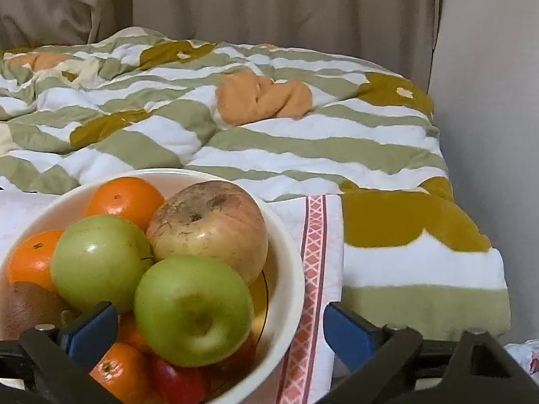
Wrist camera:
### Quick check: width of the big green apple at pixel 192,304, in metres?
about 0.050m

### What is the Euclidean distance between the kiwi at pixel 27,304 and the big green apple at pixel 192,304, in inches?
about 3.3in

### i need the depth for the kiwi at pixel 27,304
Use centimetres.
about 15.9cm

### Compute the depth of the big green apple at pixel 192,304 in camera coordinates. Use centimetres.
about 14.2cm

